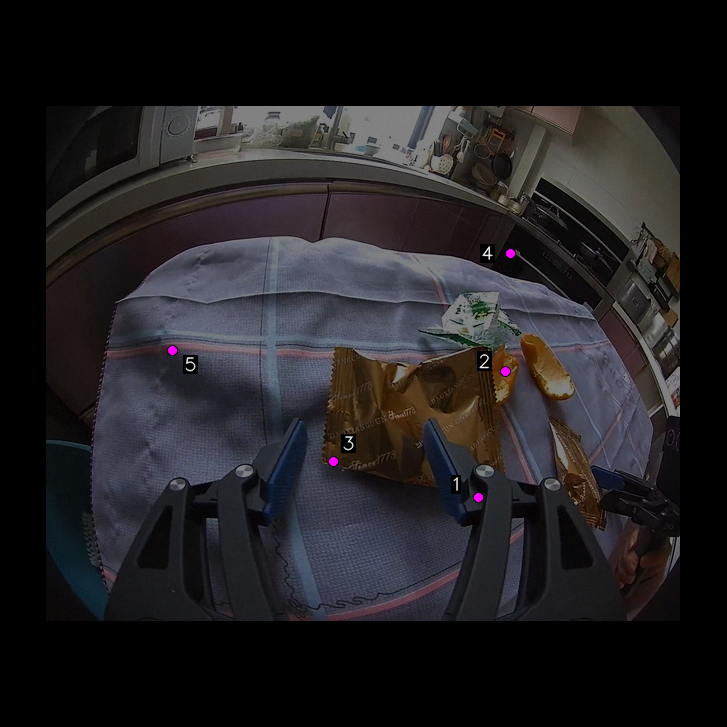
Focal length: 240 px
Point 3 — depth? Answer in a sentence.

The distance between the lens and point 3 is 10.9 cm.

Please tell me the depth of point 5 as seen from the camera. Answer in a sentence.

The picture puts point 5 at a depth of 11.4 cm.

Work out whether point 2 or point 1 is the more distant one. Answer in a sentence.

Between point 2 and point 1, the greater distance from the camera belongs to point 2.

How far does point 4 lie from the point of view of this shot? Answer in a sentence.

Measured from the camera, point 4 is 129.2 cm away.

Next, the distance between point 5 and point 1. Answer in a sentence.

From point 5 to point 1 it is 16.9 cm.

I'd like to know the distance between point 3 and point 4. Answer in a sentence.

The straight-line distance between point 3 and point 4 is 171.5 cm.

